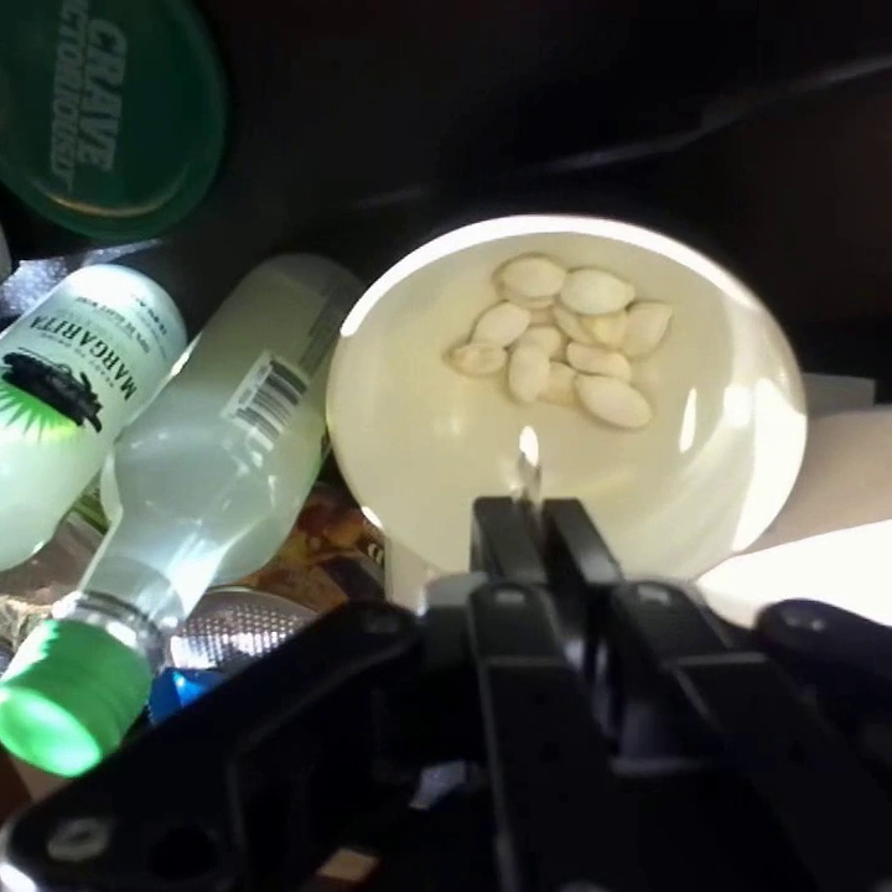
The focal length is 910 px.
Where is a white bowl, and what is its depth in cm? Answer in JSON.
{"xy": [683, 481], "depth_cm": 24.7}
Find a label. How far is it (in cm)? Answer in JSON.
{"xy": [264, 400], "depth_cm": 21.7}
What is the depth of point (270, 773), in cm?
9.8
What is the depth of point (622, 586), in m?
0.132
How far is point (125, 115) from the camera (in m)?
0.267
